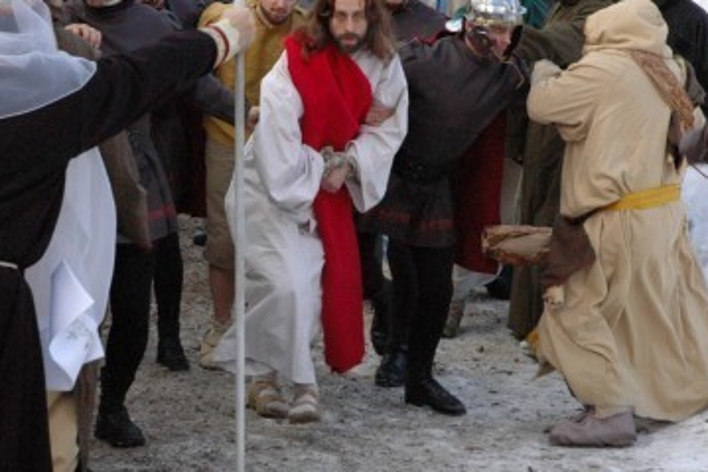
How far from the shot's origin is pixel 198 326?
1036 centimetres

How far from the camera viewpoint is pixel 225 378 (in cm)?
942

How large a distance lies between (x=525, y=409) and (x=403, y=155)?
128 cm

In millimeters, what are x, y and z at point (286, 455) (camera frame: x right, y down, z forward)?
(-272, 887, 8294)

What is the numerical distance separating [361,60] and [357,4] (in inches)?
10.4

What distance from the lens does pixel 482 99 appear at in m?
8.87

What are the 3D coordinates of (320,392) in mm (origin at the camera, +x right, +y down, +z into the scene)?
(-152, 707, 9298)

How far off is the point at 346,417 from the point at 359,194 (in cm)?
99

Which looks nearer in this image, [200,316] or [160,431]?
[160,431]

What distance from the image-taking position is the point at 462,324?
34.9 feet

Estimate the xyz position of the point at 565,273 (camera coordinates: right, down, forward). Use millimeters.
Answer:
(891, 158, 8687)

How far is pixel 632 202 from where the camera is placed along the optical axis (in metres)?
8.66

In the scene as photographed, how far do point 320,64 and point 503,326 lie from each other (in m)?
2.52

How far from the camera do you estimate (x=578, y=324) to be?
8734mm

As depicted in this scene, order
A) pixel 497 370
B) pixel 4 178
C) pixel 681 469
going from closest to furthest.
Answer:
pixel 4 178 < pixel 681 469 < pixel 497 370

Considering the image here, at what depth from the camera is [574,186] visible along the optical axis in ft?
28.4

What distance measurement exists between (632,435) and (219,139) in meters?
2.36

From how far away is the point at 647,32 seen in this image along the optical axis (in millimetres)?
8570

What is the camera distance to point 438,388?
30.0ft

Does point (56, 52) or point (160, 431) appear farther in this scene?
point (160, 431)

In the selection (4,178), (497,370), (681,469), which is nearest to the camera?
(4,178)

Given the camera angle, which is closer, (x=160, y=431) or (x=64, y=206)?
(x=64, y=206)

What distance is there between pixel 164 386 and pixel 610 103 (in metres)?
2.41
